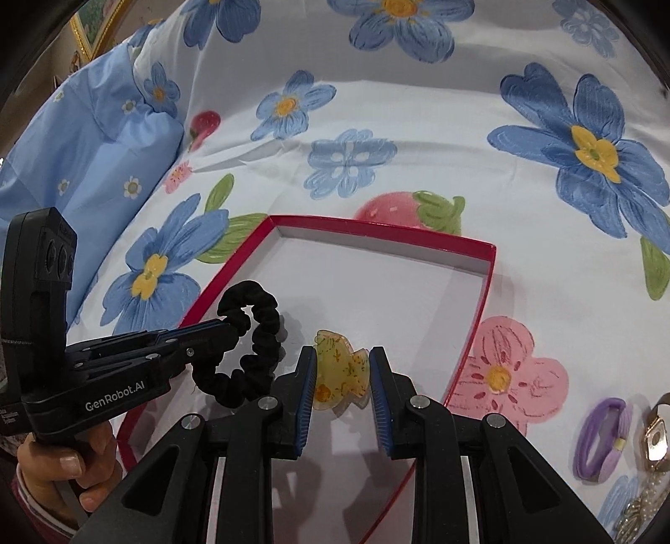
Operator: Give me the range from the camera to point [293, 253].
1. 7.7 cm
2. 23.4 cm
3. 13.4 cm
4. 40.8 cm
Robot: 2.
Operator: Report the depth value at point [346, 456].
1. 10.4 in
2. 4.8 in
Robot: 2.
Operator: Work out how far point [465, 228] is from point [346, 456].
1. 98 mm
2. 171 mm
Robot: 2.
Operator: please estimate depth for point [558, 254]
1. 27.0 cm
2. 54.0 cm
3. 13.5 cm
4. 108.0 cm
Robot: 3.
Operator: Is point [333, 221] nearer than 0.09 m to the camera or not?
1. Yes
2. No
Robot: 2.
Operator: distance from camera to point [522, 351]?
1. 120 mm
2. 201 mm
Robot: 1.
